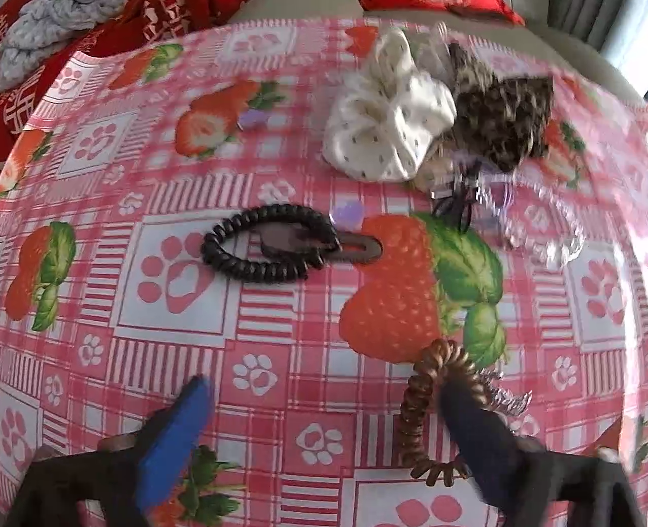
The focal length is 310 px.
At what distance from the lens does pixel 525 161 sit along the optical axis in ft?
0.583

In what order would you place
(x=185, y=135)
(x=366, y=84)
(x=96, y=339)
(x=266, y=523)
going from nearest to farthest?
(x=266, y=523) < (x=96, y=339) < (x=366, y=84) < (x=185, y=135)

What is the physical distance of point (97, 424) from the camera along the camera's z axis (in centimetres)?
11.5

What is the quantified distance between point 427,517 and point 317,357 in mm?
90

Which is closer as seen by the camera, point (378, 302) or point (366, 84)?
point (378, 302)

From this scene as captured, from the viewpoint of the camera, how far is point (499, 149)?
16.1 cm

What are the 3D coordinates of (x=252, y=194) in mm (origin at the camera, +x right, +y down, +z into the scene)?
(-39, -39, 167)

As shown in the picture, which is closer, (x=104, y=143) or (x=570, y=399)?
(x=570, y=399)

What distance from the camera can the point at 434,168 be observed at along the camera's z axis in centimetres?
15.9

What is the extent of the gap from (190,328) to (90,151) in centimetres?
19.9

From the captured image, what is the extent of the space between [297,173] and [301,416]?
126 mm

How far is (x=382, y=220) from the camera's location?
0.518 feet

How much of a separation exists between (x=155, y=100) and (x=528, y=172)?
0.300m

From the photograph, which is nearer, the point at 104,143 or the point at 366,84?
the point at 366,84

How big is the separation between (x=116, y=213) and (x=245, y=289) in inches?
4.32

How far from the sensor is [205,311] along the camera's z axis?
139 mm

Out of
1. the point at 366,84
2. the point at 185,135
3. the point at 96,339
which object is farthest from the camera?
the point at 185,135

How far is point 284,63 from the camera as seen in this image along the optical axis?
22.7cm

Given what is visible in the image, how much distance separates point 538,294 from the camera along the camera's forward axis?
139 millimetres

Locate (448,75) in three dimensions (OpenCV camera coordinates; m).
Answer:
(0.074, -0.114, 0.153)

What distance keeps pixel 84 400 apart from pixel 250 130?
0.192 m

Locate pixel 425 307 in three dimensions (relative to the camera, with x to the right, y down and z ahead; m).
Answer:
(0.047, 0.020, 0.138)

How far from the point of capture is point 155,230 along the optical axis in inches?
6.33
